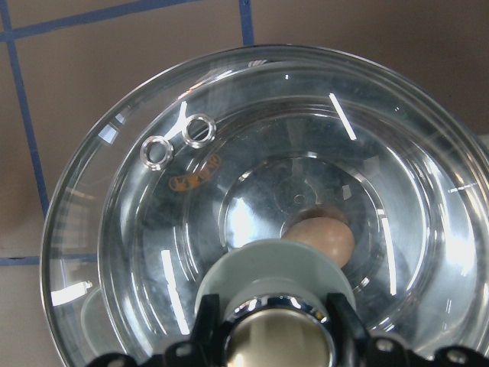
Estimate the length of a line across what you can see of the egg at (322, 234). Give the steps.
Actual span ≈ 4.3 cm
Edge pixels: (298, 222), (352, 250)
Span in the image = √((352 − 298)² + (250 − 222)²) = 61 px
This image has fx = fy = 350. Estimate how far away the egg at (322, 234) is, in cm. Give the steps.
Distance from the camera = focal length × actual span ÷ span in the image = 350 × 4.3 ÷ 61 = 24.7 cm
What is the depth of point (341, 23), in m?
0.29
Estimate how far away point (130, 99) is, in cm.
19.9
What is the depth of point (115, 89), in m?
0.34
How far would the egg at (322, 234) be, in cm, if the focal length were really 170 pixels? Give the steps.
Distance from the camera = focal length × actual span ÷ span in the image = 170 × 4.3 ÷ 61 = 12.0 cm
